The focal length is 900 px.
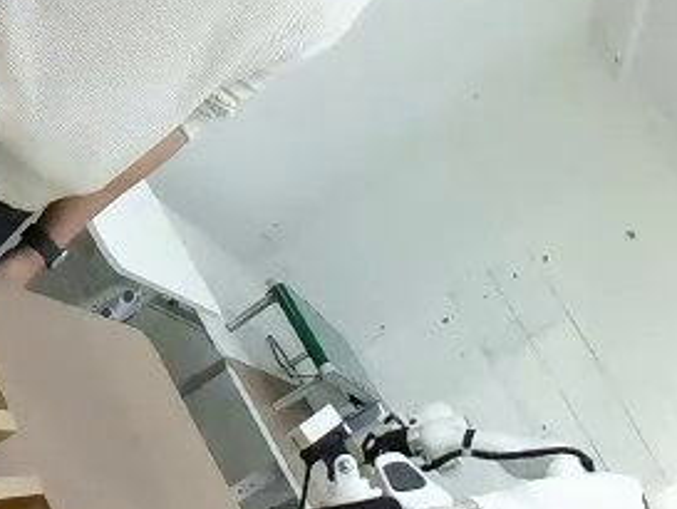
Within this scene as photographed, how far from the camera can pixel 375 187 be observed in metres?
3.686

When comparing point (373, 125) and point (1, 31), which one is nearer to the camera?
point (1, 31)

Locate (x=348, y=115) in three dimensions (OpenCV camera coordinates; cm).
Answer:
(4.5, -50.6, 326.8)

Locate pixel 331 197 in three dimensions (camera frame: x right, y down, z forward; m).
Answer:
(-0.026, -0.234, 3.683)

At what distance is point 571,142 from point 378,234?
0.890 metres

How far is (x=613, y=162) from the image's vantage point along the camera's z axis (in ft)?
11.704

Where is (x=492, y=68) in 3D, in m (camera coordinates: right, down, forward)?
(0.627, -0.745, 3.541)

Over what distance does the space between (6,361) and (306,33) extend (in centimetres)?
46.7

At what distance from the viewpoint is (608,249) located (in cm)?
346.1

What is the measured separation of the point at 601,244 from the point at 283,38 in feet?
9.064

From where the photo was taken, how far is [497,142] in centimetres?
366.4

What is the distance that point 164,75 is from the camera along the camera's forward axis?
0.890m

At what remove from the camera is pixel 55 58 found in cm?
83.1

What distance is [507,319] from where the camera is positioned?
3.434 meters

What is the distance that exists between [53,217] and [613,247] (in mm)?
2833

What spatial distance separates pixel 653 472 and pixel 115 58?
287.6 centimetres

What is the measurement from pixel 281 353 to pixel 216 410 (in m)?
0.335

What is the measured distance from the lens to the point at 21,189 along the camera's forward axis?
0.936 metres

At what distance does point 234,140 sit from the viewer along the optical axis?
3.038 m
